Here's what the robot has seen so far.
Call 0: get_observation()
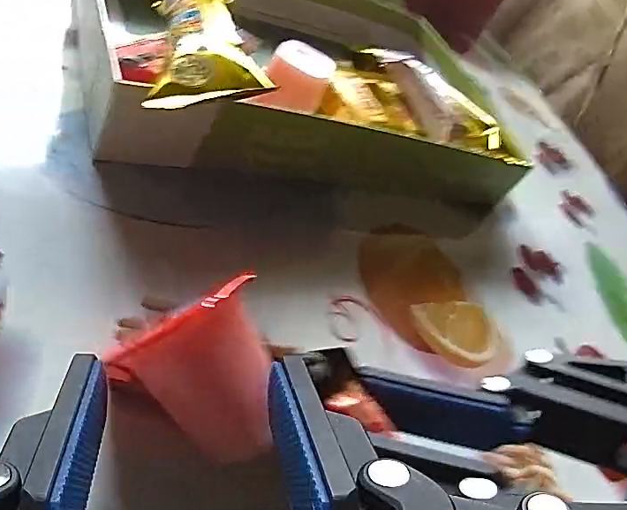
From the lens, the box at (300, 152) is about 220 millimeters away.
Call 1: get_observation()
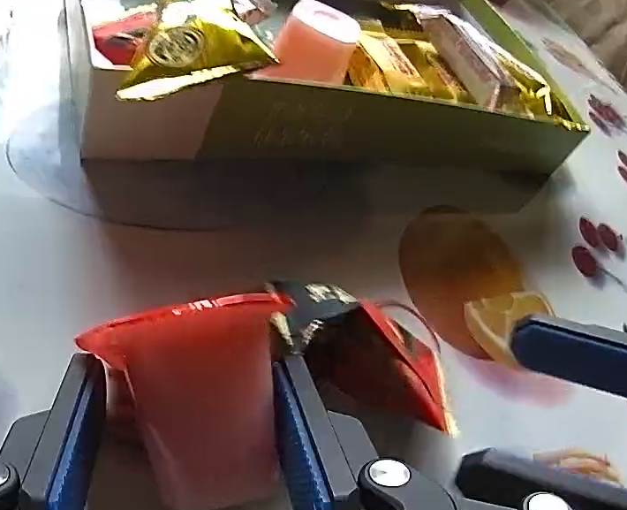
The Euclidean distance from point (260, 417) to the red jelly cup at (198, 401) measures 14 millimeters.
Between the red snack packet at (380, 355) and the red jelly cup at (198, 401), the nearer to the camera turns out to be the red jelly cup.
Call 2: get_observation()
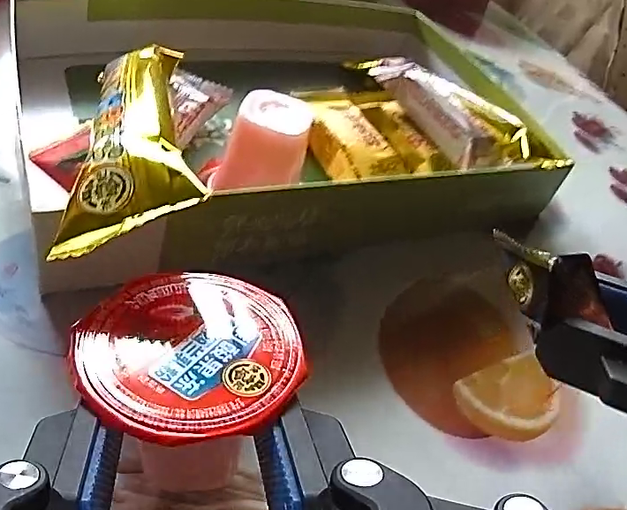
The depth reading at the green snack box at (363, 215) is 195 millimeters.
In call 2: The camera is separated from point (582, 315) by 146 millimeters.
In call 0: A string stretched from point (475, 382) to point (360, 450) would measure 147 millimeters.
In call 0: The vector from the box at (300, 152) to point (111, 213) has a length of 83 millimeters.
